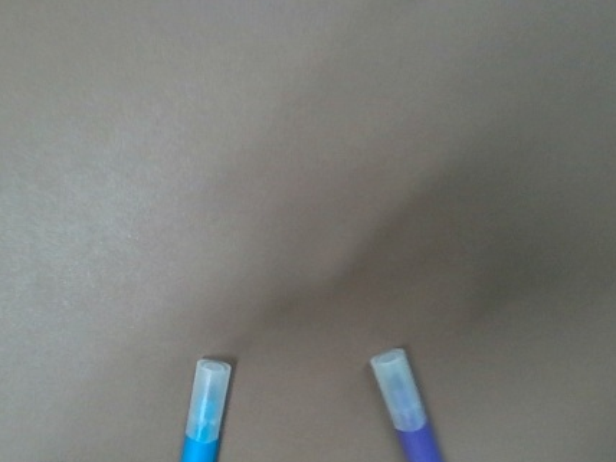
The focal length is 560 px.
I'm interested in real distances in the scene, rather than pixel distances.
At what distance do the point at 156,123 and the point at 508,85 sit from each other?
150mm

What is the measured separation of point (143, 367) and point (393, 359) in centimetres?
11.5

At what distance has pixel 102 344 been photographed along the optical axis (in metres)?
0.24

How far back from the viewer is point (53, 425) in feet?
0.81

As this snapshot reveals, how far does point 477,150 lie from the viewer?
250 millimetres

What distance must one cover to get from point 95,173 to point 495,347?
0.20m

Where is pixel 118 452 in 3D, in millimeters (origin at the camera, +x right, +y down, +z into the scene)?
(-90, 105, 251)

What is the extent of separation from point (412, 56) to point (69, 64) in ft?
0.47

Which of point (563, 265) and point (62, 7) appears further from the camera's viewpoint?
point (563, 265)

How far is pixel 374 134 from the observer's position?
0.804 feet

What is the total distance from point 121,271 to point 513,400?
0.19 meters

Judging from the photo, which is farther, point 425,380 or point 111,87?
point 425,380

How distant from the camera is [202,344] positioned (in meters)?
0.25

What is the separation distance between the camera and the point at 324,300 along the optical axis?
0.25 m

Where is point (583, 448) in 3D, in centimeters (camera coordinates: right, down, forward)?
(13.3, 10.5, 27.0)

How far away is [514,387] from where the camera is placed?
26.3 centimetres

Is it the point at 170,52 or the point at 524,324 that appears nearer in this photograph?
the point at 170,52

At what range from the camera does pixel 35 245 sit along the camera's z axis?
238mm

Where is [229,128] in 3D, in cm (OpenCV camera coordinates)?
(-3.4, -4.3, 24.0)

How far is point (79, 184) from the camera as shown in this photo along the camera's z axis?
0.777ft

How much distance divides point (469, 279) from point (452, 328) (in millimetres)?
24
